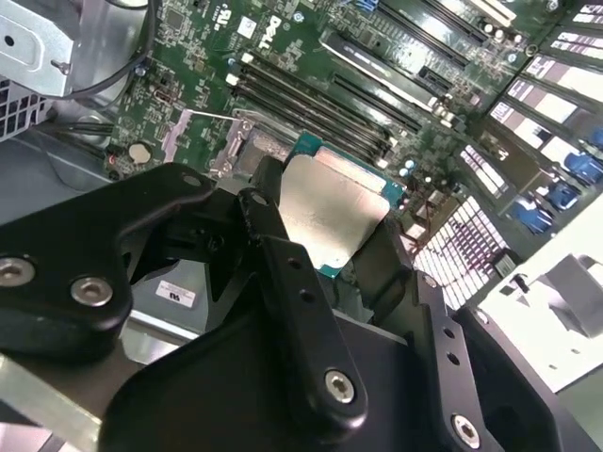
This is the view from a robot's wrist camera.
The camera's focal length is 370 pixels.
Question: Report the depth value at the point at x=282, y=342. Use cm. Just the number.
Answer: 6.9

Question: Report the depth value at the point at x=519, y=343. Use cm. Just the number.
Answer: 50.5

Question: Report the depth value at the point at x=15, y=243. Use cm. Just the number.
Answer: 6.1

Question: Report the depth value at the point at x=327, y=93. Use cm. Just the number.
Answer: 32.2

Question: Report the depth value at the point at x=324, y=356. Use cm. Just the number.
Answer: 6.5

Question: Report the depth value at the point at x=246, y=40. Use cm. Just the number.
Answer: 30.2

